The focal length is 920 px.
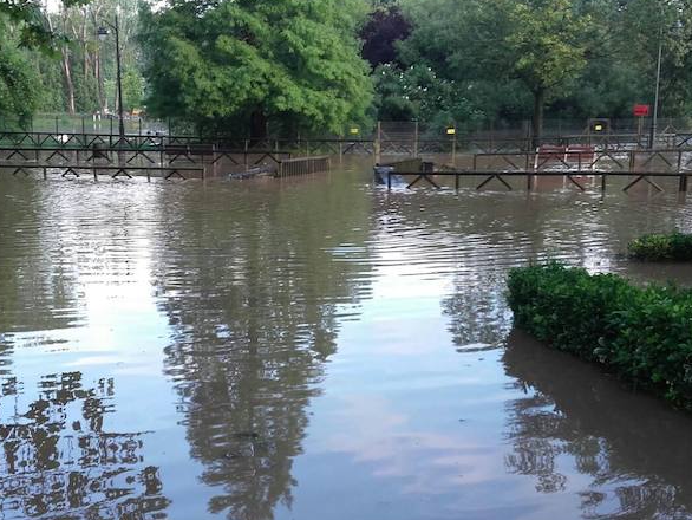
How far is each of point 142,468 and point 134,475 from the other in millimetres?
135

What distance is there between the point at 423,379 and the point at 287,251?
846 centimetres

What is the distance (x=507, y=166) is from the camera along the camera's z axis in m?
43.1

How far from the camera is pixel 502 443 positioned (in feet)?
22.7

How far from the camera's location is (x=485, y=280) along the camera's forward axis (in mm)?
13897

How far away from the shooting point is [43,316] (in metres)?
11.2

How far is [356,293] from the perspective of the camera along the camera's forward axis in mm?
12795

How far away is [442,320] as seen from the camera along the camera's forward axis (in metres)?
11.1

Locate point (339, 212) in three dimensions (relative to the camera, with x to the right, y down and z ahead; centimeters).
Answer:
(-17, -123, 2372)

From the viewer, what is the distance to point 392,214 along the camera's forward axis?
76.4 feet

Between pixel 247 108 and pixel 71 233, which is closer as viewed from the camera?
pixel 71 233

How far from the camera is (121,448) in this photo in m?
6.73

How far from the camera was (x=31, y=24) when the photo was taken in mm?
10434

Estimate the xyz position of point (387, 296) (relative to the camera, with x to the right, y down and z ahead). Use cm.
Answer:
(58, 50, 1265)

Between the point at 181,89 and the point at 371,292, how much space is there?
34.0 meters

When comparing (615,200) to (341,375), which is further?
(615,200)

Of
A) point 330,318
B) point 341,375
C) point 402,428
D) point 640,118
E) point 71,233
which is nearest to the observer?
point 402,428

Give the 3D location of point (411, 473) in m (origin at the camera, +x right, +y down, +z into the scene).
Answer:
(0.46, 1.49, 6.33)

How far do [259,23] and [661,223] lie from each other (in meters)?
27.6

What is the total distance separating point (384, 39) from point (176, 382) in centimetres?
6183

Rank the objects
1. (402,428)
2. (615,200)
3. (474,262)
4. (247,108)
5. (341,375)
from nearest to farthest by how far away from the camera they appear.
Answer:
1. (402,428)
2. (341,375)
3. (474,262)
4. (615,200)
5. (247,108)

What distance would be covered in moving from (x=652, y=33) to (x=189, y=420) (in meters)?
50.4

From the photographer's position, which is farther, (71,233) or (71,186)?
(71,186)
